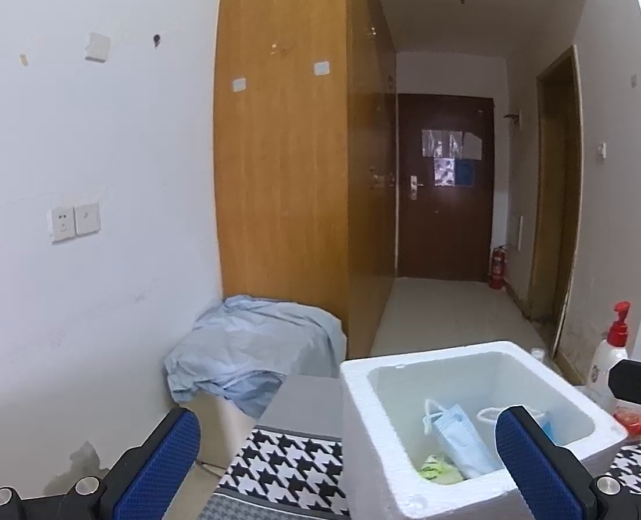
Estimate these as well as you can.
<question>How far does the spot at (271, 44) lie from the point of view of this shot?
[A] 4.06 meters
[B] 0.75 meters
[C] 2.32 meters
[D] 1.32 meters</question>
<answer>[D] 1.32 meters</answer>
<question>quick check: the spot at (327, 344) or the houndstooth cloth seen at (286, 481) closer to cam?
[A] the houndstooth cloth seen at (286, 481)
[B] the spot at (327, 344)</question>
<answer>[A] the houndstooth cloth seen at (286, 481)</answer>
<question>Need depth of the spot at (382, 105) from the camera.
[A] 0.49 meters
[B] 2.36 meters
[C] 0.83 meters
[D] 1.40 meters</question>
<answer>[B] 2.36 meters</answer>
